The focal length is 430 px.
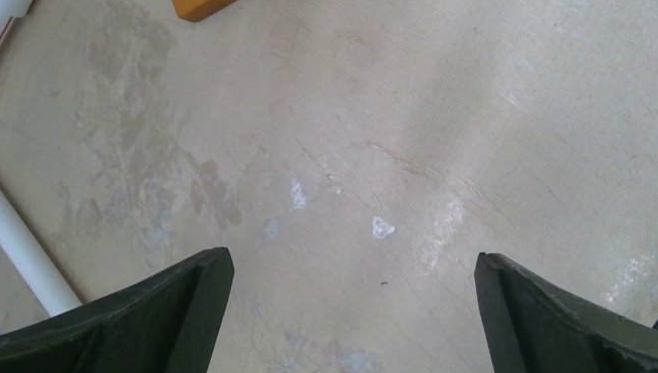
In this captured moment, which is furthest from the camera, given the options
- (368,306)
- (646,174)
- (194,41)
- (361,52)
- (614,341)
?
(194,41)

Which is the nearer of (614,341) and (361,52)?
(614,341)

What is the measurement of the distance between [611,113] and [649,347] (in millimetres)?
224

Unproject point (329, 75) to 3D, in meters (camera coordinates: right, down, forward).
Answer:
(0.001, -0.080, 0.312)

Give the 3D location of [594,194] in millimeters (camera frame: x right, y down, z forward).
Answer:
(163, 5, 249)

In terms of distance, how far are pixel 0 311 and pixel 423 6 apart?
534 millimetres

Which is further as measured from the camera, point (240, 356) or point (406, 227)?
point (240, 356)

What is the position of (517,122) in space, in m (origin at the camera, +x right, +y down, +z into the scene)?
(0.120, -0.041, 0.262)

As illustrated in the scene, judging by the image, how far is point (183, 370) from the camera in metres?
0.114

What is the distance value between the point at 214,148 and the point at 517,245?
0.244 metres

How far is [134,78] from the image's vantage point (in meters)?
0.386

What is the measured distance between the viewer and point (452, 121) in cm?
28.0

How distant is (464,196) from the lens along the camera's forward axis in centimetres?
28.3

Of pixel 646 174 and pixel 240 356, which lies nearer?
pixel 646 174

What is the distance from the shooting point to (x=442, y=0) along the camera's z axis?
10.71 inches

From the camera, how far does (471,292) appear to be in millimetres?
289

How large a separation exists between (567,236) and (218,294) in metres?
0.221

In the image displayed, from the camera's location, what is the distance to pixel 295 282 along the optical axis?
346 millimetres

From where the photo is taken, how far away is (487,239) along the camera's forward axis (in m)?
0.280

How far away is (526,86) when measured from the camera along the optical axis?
25.8 cm

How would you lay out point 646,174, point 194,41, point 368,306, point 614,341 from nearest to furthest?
point 614,341 → point 646,174 → point 368,306 → point 194,41

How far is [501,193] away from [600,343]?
218 millimetres

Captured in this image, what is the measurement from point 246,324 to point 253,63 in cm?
21.2
